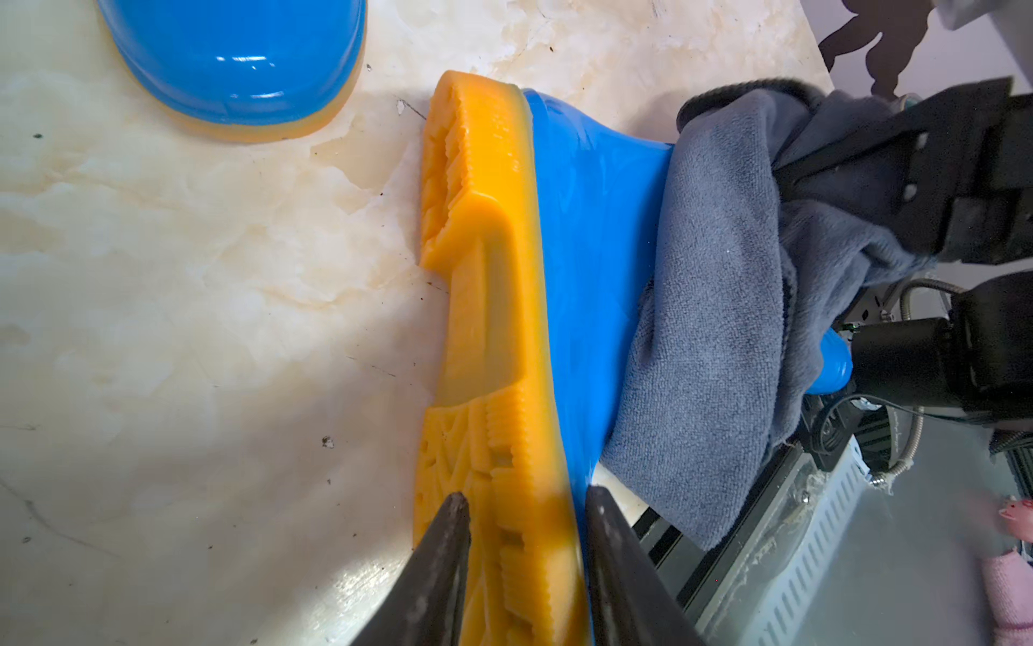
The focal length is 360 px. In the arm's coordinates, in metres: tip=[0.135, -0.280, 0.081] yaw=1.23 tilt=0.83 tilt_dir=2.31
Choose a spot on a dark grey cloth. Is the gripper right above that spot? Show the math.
Dark grey cloth: at (765, 265)
Where the gripper would land: (520, 514)
Offset right in the picture ≈ 0.119 m
Offset up in the picture ≈ 0.081 m
Picture right, in the arm's axes = (cos(yaw), sin(yaw)) = (cos(1.23), sin(1.23)) = (0.334, 0.942)
Picture up, in the arm's axes = (-sin(yaw), cos(yaw)) = (-0.942, 0.334)
Move = offset right × picture right + offset up × picture up = 0.119 × (0.334, 0.942) + 0.081 × (-0.942, 0.334) = (-0.037, 0.139) m
Target = tip + move = (0.135, -0.280) + (-0.037, 0.139) = (0.098, -0.141) m
Distance to move = √((-0.037)² + 0.139²) = 0.144 m
Lined up (within 0.02 m)? 0.144 ≥ 0.02, so no
